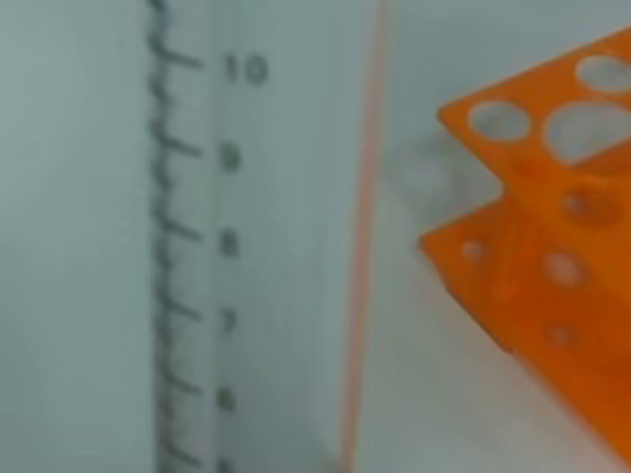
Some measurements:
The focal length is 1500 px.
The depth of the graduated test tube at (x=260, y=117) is 11.6 cm.
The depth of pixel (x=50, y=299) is 42.0 cm.
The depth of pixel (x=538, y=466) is 39.3 cm.
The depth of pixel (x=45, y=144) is 46.3 cm.
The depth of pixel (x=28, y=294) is 42.1 cm.
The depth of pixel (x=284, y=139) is 11.7 cm.
